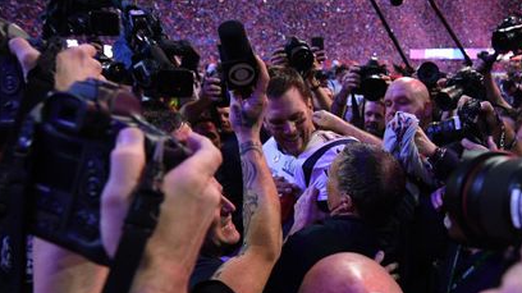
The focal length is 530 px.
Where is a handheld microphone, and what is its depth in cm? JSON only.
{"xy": [237, 56], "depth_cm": 71.9}
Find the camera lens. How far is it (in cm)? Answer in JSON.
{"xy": [494, 197], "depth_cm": 38.3}
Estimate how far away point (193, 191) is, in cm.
42.8
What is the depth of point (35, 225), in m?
0.430
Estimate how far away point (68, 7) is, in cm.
80.4
